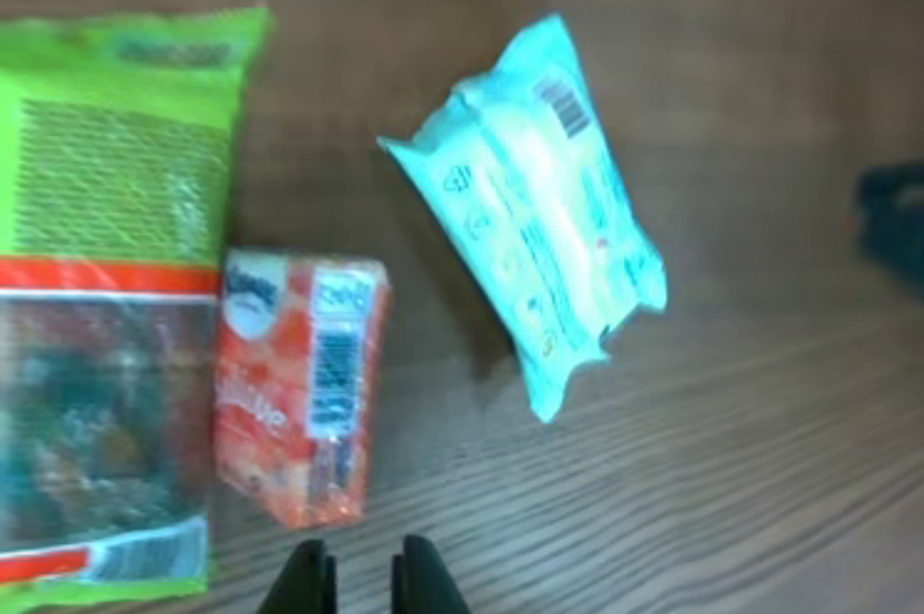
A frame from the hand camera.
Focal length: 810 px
### If the gripper were to line up with the packet @ 506,162, would it shift left or right?
Right

### Does the direction the gripper faces take it within 1.5 cm of the barcode @ 335,355? Reply YES or NO.
NO

### Distance the end effector must still advance to come level with the packet @ 506,162?
19.4 cm

### Looking down the gripper's axis, how far ahead of the tips is the barcode @ 335,355?
11.5 cm

